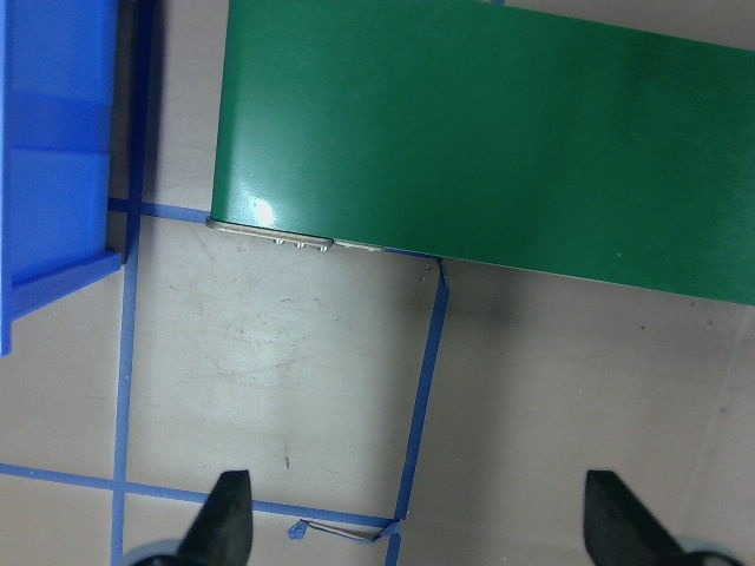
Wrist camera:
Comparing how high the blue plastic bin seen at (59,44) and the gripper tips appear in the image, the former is higher.
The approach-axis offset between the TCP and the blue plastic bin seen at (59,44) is 17.2 cm.
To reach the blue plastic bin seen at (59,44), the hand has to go left.
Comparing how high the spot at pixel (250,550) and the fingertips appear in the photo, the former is lower.
